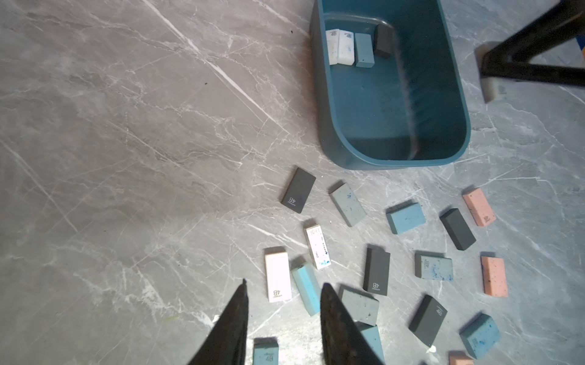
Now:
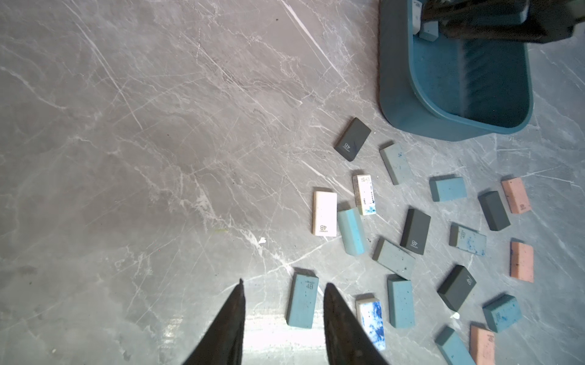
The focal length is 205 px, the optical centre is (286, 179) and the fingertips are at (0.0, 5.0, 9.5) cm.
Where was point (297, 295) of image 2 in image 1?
out of view
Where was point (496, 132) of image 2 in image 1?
[435, 165]
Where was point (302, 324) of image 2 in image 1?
out of view
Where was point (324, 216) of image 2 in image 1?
[276, 280]
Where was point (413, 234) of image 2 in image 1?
[373, 277]
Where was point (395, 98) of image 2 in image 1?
[332, 146]
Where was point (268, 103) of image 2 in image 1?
[207, 172]
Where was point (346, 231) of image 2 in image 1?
[301, 290]
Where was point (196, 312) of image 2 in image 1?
out of view
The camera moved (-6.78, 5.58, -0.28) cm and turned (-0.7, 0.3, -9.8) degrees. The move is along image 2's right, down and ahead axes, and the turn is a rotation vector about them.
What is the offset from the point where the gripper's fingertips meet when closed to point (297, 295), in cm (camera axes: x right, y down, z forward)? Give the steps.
Same point in image 1: out of view, so can't triangulate
Depth by eye ≈ 20.0 cm
Right of the camera ≈ 1.1 cm
Down from the camera ≈ 10.7 cm
From the fingertips = (right, down, depth) - fingertips = (1.1, 10.7, 20.0) - (0.0, 5.0, 9.5) = (1.1, 5.7, 10.5) cm
If I closed now, would that point be between the fingertips? no
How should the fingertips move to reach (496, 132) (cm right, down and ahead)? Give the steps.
Same point in image 1: (435, 165)
Lens distortion: small
With the camera's turn undone = (435, 165) rotated by (0.7, -0.3, 9.8) degrees = (434, 188)
Parallax in x = 434 - 496 = -62 px
Pixels from centre = 434 - 286 = 148 px
Depth = (focal length × move right - pixels from centre × move ahead) / parallax = (205 × (-6.78) - 148 × (-0.28)) / (-62) = (-1389.9 - (-41.44)) / (-62) = -1348.46 / (-62) = 21.7 cm
Right of the camera ≈ 22.4 cm
Down from the camera ≈ -4.6 cm
From the fingertips = (right, down, depth) - fingertips = (22.4, -4.6, 21.7) - (0.0, 5.0, 9.5) = (22.4, -9.6, 12.2) cm
If I closed now, would that point be between the fingertips? no
